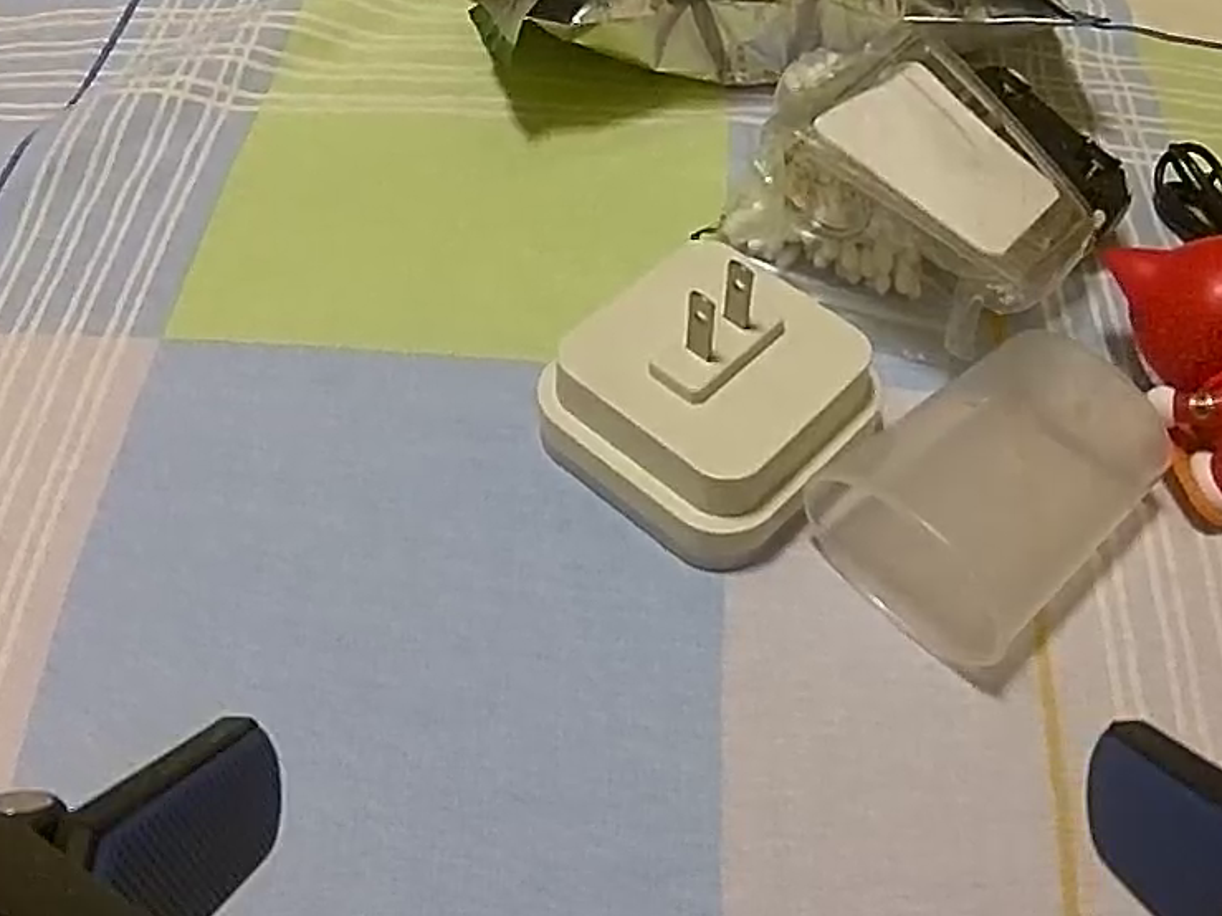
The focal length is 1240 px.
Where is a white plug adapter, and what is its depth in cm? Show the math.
Location: (705, 389)
Edges: (620, 508), (794, 286)
Span in pixels = sqrt((794 - 620)^2 + (508 - 286)^2) = 282 px
True span ≈ 6.5 cm
Depth = focal length * true span / span in pixels = 1240 * 6.5 / 282 = 28.6 cm
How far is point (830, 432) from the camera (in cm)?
27.2
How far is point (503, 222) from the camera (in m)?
0.34
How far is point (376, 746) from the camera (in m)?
0.24
